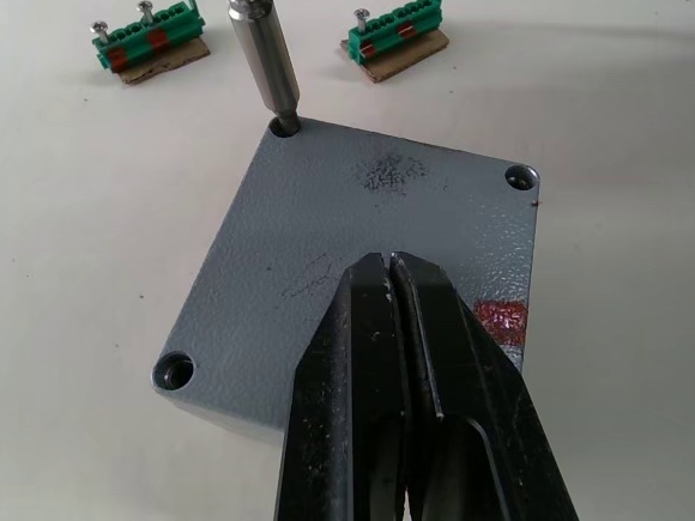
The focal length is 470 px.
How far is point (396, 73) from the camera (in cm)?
21.1
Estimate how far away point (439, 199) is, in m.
0.12
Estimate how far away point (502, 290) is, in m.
0.10
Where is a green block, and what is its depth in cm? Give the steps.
Position in the image: (419, 17)
Endpoints: (347, 52), (440, 5)
Size in the image = sqrt((440 - 347)^2 + (52 - 5)^2) = 104 px
Physical size ≈ 4.7 cm
Distance from the camera = focal length * physical size / size in the image = 470 * 4.7 / 104 = 21.2 cm
